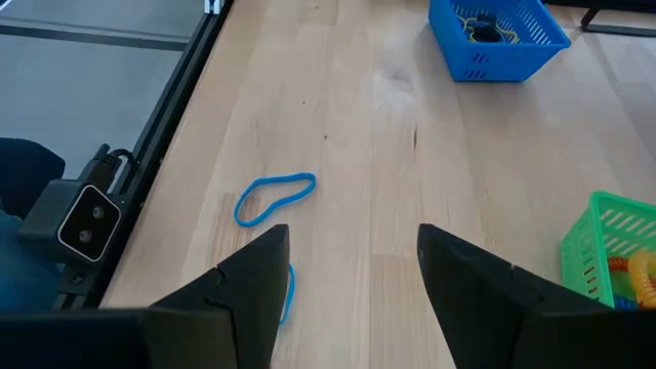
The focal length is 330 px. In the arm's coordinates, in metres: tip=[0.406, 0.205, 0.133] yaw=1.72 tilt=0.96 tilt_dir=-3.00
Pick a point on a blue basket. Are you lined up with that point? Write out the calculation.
Blue basket: pixel (502, 62)
Where the gripper would land if lowered straight down: (336, 328)
Gap right in the picture ≈ 0.177 m
Gap up in the picture ≈ 0.259 m
Picture right, in the arm's axes = (cos(yaw), sin(yaw)) = (cos(1.72), sin(1.72)) = (-0.149, 0.989)
Picture up, in the arm's axes = (-sin(yaw), cos(yaw)) = (-0.989, -0.149)
Move = gap right × picture right + gap up × picture up = 0.177 × (-0.149, 0.989) + 0.259 × (-0.989, -0.149) = (-0.283, 0.136) m
Goal = tip + move = (0.406, 0.205) + (-0.283, 0.136) = (0.123, 0.341) m
Distance to move = √((-0.283)² + 0.136²) = 0.314 m
Lined up (within 0.02 m)? 0.314 ≥ 0.02, so no
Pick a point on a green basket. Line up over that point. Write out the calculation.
Green basket: pixel (613, 231)
Where the gripper would land if lowered straight down: (336, 328)
Gap right in the picture ≈ 0.208 m
Gap up in the picture ≈ 0.065 m
Picture right, in the arm's axes = (cos(yaw), sin(yaw)) = (cos(1.72), sin(1.72)) = (-0.149, 0.989)
Picture up, in the arm's axes = (-sin(yaw), cos(yaw)) = (-0.989, -0.149)
Move = gap right × picture right + gap up × picture up = 0.208 × (-0.149, 0.989) + 0.065 × (-0.989, -0.149) = (-0.095, 0.196) m
Goal = tip + move = (0.406, 0.205) + (-0.095, 0.196) = (0.311, 0.401) m
Distance to move = √((-0.095)² + 0.196²) = 0.218 m
Lined up before the move (within 0.02 m)? 0.218 ≥ 0.02, so no
